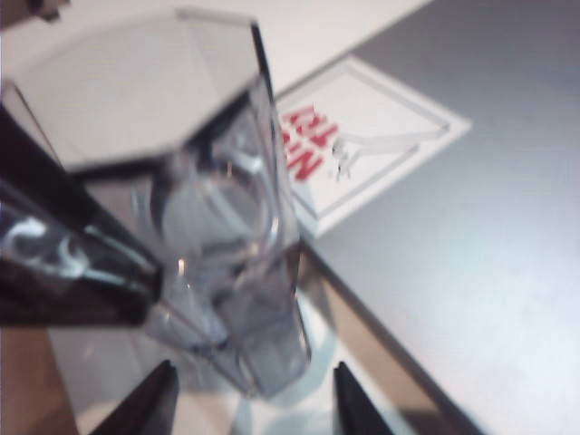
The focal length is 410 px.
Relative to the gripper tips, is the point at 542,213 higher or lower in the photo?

The point at 542,213 is higher in the photo.

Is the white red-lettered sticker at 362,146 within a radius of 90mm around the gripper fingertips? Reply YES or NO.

NO

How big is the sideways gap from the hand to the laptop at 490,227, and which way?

About 0.081m right, I think.

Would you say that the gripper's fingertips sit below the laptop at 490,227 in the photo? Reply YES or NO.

YES.

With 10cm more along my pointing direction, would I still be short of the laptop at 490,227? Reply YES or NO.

NO

